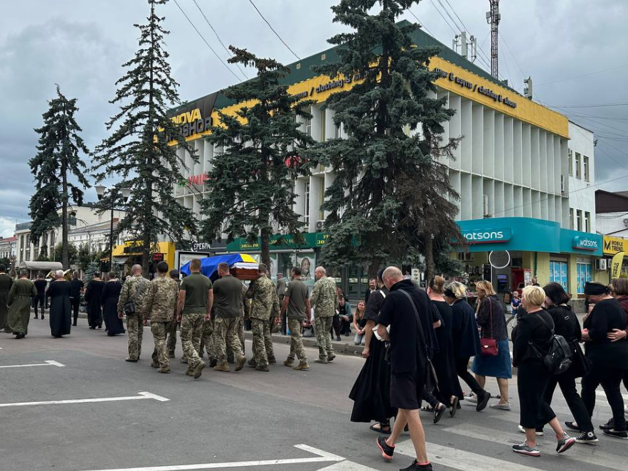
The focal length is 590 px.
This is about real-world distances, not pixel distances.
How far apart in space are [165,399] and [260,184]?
15600 millimetres

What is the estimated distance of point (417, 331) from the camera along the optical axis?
5347 mm

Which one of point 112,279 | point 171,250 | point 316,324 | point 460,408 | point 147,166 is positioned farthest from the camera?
point 171,250

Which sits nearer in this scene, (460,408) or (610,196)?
(460,408)

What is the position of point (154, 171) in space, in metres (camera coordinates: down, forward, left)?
(-3.02, 27.35, 7.46)

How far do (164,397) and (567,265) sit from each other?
31096 millimetres

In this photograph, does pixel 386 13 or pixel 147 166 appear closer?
pixel 386 13

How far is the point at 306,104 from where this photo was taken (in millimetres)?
23927

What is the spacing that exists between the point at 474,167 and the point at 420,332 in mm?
30900

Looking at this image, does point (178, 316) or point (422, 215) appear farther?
point (422, 215)

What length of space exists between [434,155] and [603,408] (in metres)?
13.5

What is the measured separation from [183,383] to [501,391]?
15.2 feet

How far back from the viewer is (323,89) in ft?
108

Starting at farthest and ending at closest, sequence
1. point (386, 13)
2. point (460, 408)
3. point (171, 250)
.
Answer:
point (171, 250), point (386, 13), point (460, 408)

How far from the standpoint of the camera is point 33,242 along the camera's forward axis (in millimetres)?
38381

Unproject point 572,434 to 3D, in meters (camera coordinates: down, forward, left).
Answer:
(2.20, 6.67, -2.86)

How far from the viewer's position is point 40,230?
119 ft

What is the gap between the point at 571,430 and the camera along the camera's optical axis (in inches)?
268

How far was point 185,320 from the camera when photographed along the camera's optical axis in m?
9.99

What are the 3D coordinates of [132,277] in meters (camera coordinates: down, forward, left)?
(0.93, 13.11, 4.08)

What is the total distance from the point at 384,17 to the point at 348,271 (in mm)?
14337

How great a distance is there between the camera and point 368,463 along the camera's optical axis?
17.6 ft

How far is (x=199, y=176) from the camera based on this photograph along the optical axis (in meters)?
43.6
